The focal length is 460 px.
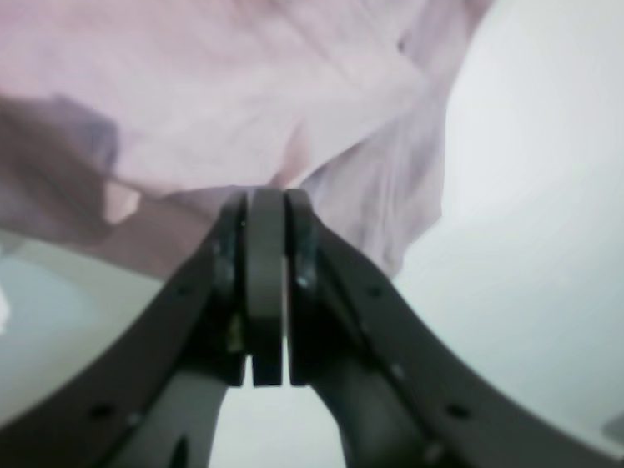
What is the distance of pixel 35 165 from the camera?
132 millimetres

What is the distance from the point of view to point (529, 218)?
0.704 ft

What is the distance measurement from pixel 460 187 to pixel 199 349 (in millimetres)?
146

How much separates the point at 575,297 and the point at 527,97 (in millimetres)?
124

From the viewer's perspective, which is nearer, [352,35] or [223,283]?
[223,283]

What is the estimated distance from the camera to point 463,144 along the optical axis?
7.28 inches

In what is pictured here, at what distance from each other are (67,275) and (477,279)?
6.89 inches

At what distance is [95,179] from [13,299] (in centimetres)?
5.3

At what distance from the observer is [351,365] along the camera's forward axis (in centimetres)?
7.7

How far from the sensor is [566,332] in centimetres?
26.1

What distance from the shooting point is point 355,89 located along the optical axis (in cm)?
15.1

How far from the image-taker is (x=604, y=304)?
0.262 metres

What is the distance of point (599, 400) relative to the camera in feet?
1.001

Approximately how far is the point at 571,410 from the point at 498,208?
0.591 ft

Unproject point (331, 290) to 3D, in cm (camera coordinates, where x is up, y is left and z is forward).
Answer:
(-1.1, -0.4, 8.7)

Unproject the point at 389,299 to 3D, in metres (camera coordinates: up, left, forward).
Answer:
(-0.012, -0.014, 0.083)

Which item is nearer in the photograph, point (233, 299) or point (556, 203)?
point (233, 299)

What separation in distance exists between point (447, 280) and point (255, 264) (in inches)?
5.61

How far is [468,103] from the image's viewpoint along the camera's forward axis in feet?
0.585

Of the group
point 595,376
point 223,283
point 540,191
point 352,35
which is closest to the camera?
point 223,283

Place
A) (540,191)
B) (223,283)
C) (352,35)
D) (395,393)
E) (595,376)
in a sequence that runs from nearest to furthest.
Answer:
(395,393), (223,283), (352,35), (540,191), (595,376)

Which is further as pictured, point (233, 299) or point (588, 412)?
point (588, 412)

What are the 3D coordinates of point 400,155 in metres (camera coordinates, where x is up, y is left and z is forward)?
(0.029, -0.032, 0.169)
